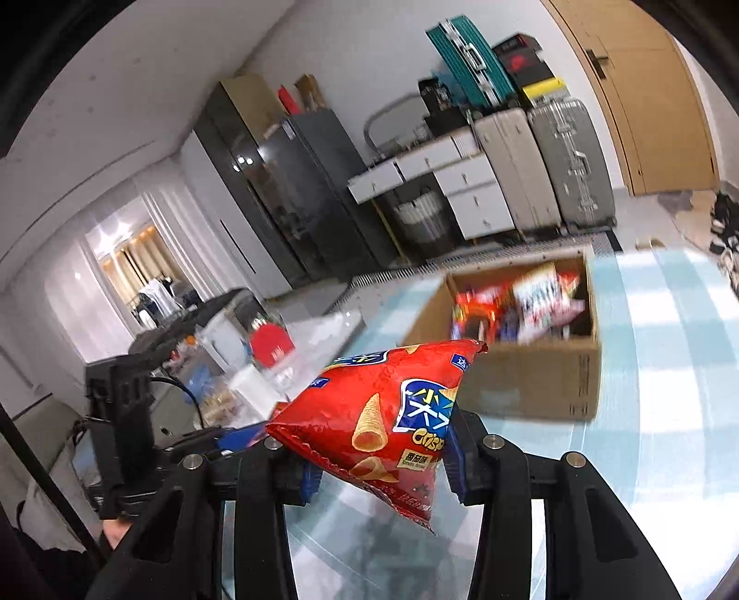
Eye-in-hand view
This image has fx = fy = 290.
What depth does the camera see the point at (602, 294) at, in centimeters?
34.4 centimeters
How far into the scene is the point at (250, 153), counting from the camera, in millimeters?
2249 millimeters
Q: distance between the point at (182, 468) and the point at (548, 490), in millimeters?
110 millimeters
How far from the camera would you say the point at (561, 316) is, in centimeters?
25.1 centimeters
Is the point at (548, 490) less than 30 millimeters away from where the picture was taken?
nope
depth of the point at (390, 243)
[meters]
2.370 meters
